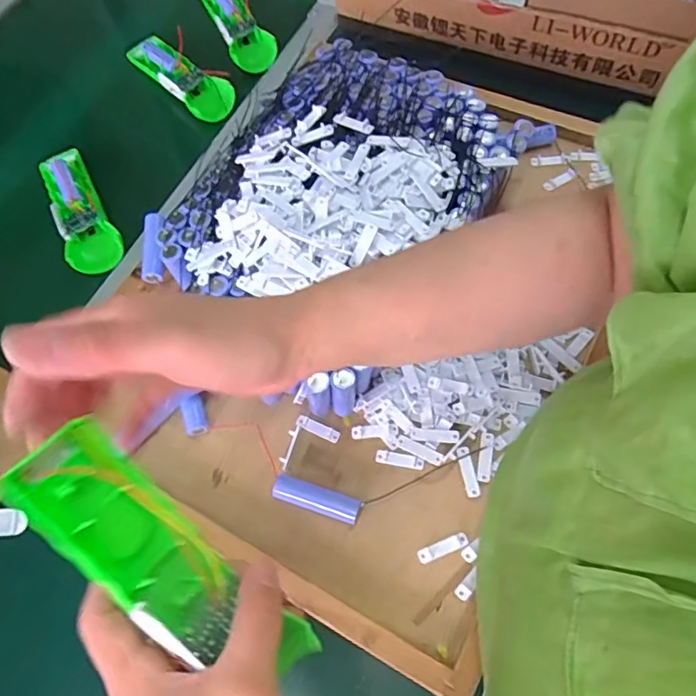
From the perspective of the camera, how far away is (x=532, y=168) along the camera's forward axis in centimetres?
51.6

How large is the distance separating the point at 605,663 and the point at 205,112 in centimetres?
59.3

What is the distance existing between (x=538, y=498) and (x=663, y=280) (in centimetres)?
12.7

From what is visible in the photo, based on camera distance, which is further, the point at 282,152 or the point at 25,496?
the point at 282,152

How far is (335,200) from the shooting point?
0.426m

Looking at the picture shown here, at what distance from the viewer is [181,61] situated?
610 mm

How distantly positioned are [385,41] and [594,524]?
571 millimetres

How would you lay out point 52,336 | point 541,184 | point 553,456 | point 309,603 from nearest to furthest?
1. point 52,336
2. point 553,456
3. point 309,603
4. point 541,184

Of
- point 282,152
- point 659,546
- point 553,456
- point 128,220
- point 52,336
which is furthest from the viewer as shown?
point 128,220

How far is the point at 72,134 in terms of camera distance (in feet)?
3.345

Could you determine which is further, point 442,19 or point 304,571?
point 442,19

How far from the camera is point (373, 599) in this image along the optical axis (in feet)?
1.234

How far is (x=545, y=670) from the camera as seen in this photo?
242 mm

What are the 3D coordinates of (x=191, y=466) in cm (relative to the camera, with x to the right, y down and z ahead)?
(-12.3, 9.3, 41.2)

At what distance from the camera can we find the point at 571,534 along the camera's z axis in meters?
0.254

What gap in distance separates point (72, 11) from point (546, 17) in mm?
805

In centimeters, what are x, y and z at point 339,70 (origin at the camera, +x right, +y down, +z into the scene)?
(-0.9, -26.7, 50.5)

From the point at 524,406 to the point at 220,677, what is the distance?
0.290 meters

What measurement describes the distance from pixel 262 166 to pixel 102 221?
0.638ft

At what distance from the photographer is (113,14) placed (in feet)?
2.952

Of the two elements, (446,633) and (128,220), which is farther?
(128,220)

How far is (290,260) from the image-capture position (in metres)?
0.391

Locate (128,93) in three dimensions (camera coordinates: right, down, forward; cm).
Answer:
(-42.1, -48.7, 100.5)
